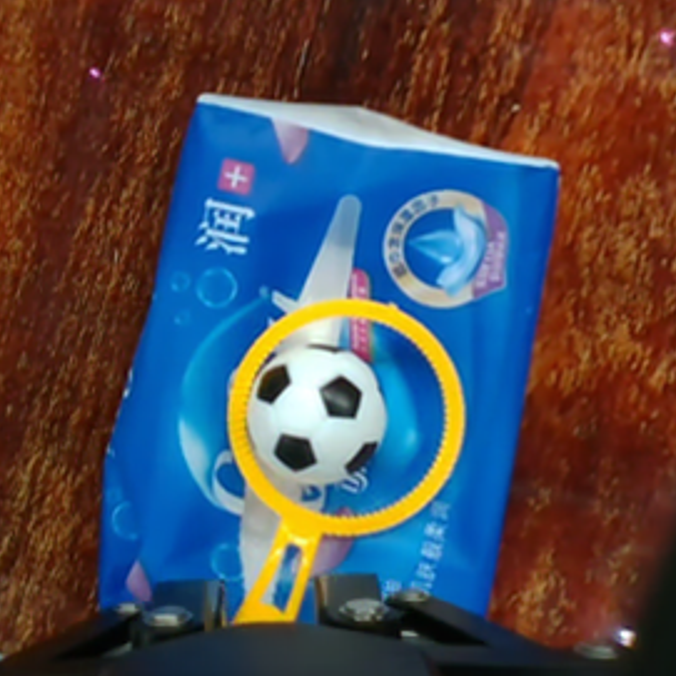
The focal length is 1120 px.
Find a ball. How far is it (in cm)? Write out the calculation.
Position in the image: (318, 405)
Endpoints: (316, 345), (316, 485)
Span in the image = 485 - 345 = 140 px
True span: about 3.4 cm
Depth = focal length * true span / span in the image = 1120 * 3.4 / 140 = 27.2 cm
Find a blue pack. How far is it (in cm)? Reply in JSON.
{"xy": [333, 205], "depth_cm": 28.7}
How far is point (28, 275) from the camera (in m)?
0.334
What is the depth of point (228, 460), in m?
0.284
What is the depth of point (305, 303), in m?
0.287
